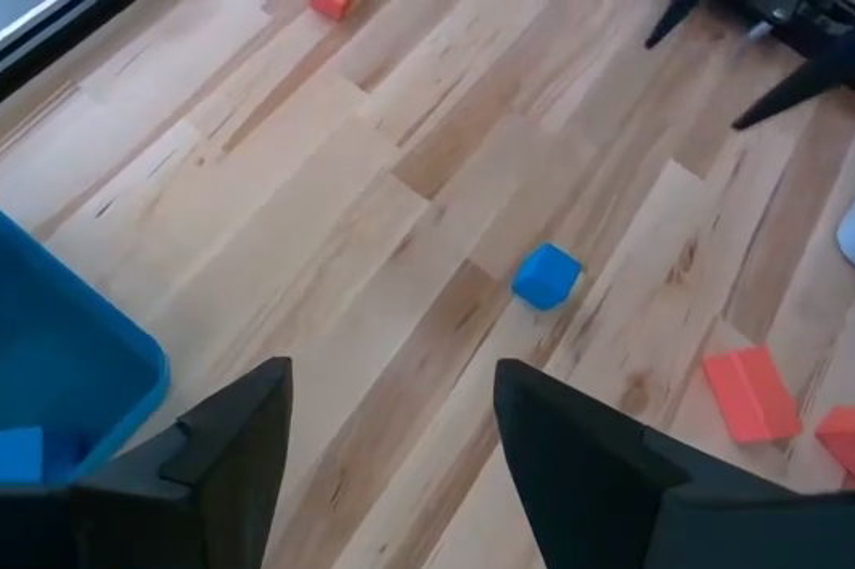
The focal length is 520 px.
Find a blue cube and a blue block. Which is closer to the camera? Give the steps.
Blue cube: at (18, 457), depth ≈ 23.9 cm
Blue block: at (550, 270), depth ≈ 34.9 cm
Compare the depths: 23.9 < 34.9
Closer to the camera: blue cube
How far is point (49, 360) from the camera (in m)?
0.314
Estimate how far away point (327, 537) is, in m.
0.310
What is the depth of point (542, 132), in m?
0.419
